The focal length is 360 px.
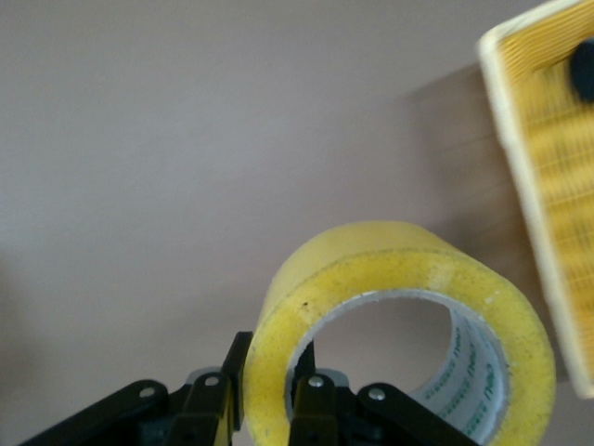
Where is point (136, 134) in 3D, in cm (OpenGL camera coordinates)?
(-15.8, 8.8, -34.7)

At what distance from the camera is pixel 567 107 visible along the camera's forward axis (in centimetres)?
29.0

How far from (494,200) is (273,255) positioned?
0.201 metres

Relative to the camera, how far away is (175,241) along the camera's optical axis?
35.2 centimetres

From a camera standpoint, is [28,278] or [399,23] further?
[28,278]

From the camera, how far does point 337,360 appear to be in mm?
343

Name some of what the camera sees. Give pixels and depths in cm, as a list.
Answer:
- tape (391,269): 11.5 cm

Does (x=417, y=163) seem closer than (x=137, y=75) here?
Yes

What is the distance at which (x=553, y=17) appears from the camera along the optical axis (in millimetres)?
242

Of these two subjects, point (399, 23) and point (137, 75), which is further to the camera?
point (137, 75)

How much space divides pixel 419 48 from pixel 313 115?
0.106 metres

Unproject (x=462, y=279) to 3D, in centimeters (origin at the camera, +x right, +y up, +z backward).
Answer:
(5.3, -1.8, -11.6)

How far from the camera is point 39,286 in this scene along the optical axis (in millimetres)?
375

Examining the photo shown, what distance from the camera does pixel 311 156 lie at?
329 mm

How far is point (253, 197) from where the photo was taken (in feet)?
1.113

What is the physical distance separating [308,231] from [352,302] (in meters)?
0.218

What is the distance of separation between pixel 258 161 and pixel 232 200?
4.4cm

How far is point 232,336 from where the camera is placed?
35.5 centimetres
